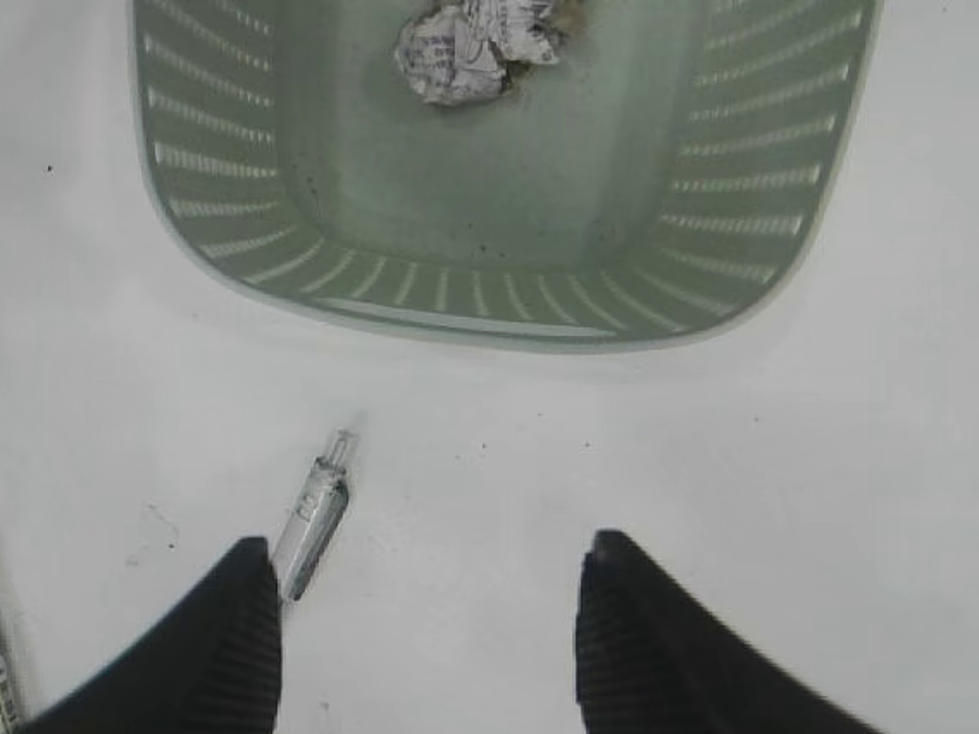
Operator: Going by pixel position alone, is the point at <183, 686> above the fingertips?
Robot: No.
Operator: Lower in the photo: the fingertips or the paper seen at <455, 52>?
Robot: The fingertips.
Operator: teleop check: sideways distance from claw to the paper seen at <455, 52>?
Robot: Right 13 mm.
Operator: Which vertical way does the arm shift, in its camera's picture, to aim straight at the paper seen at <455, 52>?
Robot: Up.
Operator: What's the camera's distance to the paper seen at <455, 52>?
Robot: Approximately 244 mm.
